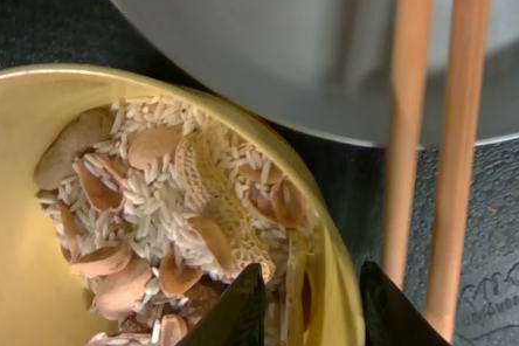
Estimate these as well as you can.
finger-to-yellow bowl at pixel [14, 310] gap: 95 mm
